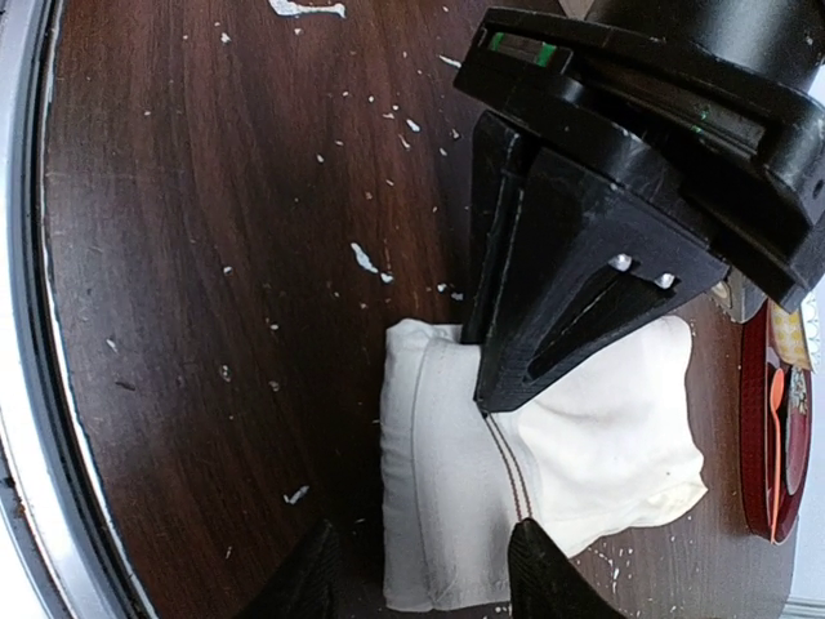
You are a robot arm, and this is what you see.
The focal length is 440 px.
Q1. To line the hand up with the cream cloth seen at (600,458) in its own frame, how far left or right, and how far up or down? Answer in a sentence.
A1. It's 7.1 centimetres right and 3.2 centimetres down in the gripper's frame.

